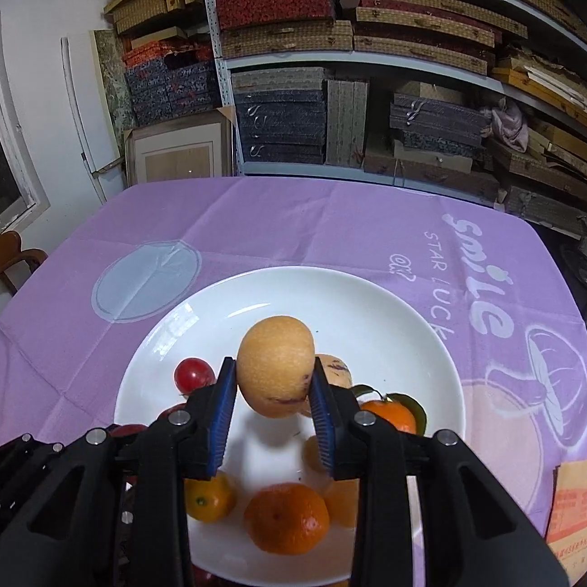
If a sensor reports each object's distance from the lens in meters, which reading would be lower, the yellow round fruit @ 276,355 or the red tomato @ 193,374? Answer: the yellow round fruit
Does `assert z(the yellow round fruit @ 276,355) <= z(the red tomato @ 193,374)` pass, with z the distance along the camera's optical axis? Answer: yes
